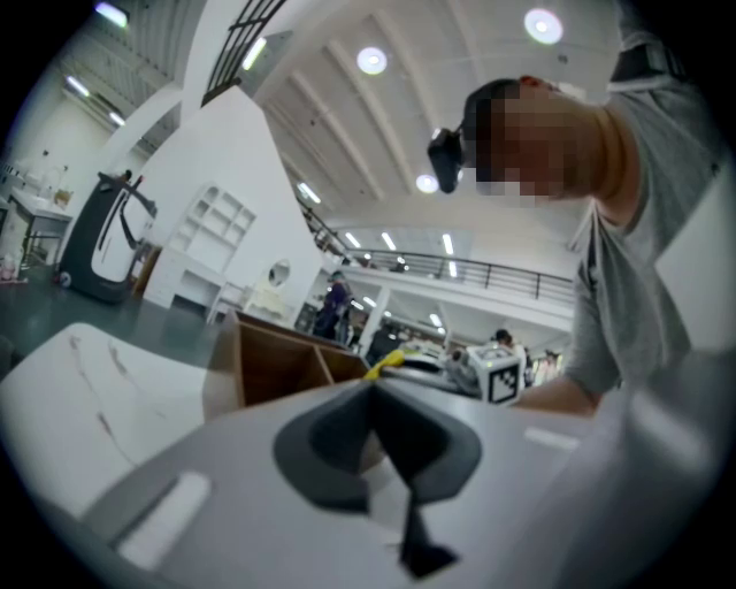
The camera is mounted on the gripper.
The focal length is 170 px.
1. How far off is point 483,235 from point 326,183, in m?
Approx. 6.505 m.
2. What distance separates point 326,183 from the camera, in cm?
Approx. 669.4 cm.
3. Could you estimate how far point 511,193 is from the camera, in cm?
Approx. 385.1 cm.
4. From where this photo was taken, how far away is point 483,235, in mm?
Approx. 4255 mm.
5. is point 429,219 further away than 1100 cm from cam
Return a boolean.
False
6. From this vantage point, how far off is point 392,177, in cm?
Approx. 555.3 cm.
